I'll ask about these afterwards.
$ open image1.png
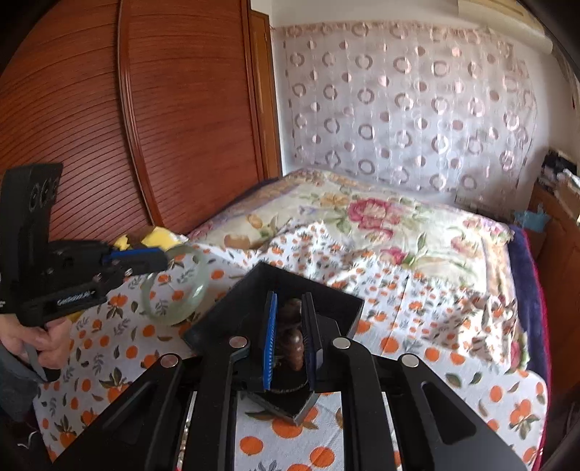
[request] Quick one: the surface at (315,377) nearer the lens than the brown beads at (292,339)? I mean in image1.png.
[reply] Yes
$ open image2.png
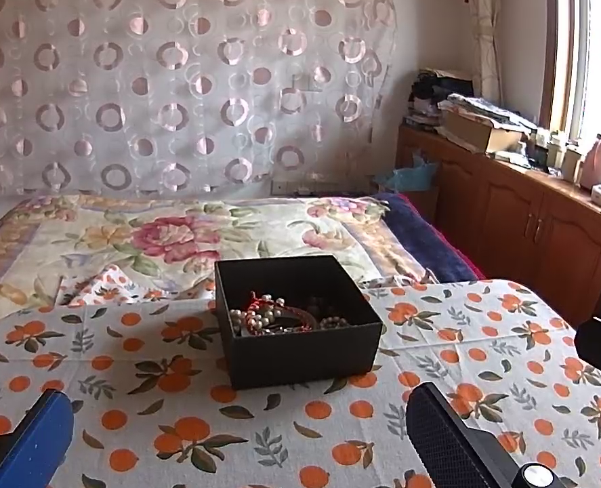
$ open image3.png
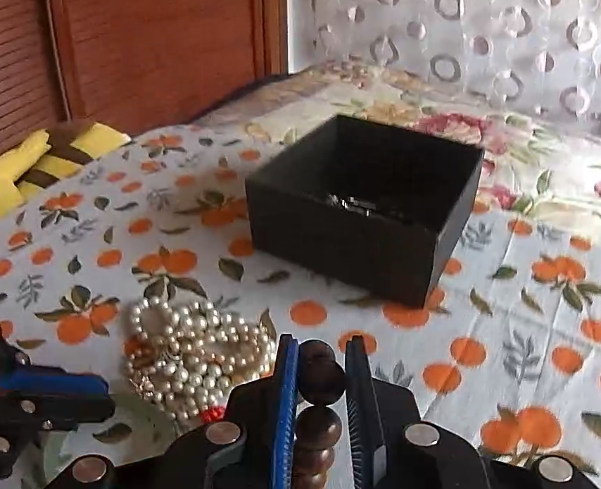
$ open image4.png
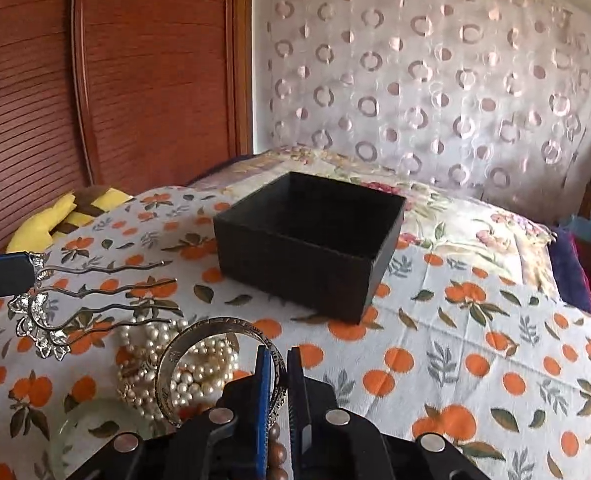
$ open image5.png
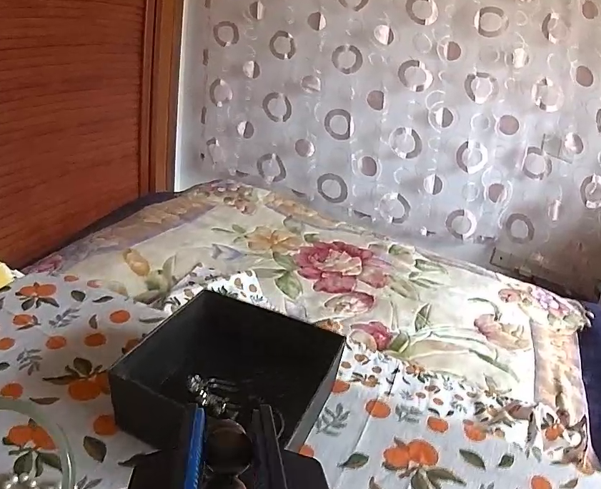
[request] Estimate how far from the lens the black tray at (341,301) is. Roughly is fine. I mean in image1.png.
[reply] Seen from the camera, the black tray at (341,301) lies at a depth of 21 cm.
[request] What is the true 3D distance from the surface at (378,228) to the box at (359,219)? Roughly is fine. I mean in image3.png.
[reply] The distance separating the surface at (378,228) and the box at (359,219) is roughly 1 cm.
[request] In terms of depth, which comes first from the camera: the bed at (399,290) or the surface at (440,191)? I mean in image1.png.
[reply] From the camera's viewpoint, the closer of the bed at (399,290) and the surface at (440,191) is the bed at (399,290).
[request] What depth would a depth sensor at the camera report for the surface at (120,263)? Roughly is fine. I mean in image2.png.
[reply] The estimated depth of the surface at (120,263) from the camera is 104 cm.
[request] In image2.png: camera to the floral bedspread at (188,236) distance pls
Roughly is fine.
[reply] In camera coordinates, the floral bedspread at (188,236) has a depth of 121 cm.
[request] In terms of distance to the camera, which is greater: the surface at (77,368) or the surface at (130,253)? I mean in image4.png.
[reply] Comparing how far the surface at (77,368) and the surface at (130,253) are from the camera, the farther is the surface at (130,253).
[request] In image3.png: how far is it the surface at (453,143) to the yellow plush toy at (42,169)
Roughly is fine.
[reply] The straight-line distance between the surface at (453,143) and the yellow plush toy at (42,169) is 58 cm.
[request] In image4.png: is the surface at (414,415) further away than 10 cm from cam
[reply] Yes
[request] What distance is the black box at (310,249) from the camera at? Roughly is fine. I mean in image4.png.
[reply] The depth at the black box at (310,249) is 20 cm.
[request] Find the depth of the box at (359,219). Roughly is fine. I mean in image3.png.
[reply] The camera is separated from the box at (359,219) by 24 cm.
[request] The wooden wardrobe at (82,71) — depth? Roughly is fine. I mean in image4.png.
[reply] The estimated depth of the wooden wardrobe at (82,71) from the camera is 61 cm.
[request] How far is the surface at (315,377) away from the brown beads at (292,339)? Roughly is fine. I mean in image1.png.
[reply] The segment joining the surface at (315,377) and the brown beads at (292,339) has a length of 5 cm.
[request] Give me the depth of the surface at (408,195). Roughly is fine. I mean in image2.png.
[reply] From the lens, the surface at (408,195) is about 203 cm away.
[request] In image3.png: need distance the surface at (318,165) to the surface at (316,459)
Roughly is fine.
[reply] The distance separating the surface at (318,165) and the surface at (316,459) is roughly 25 cm.
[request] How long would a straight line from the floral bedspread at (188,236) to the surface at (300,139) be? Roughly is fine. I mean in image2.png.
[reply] The 3D distance between the floral bedspread at (188,236) and the surface at (300,139) comes to 120 cm.
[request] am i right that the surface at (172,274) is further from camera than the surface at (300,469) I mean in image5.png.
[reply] Yes
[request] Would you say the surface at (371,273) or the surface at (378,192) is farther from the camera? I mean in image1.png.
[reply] Of the surface at (371,273) and the surface at (378,192), the more remote from the camera is the surface at (378,192).
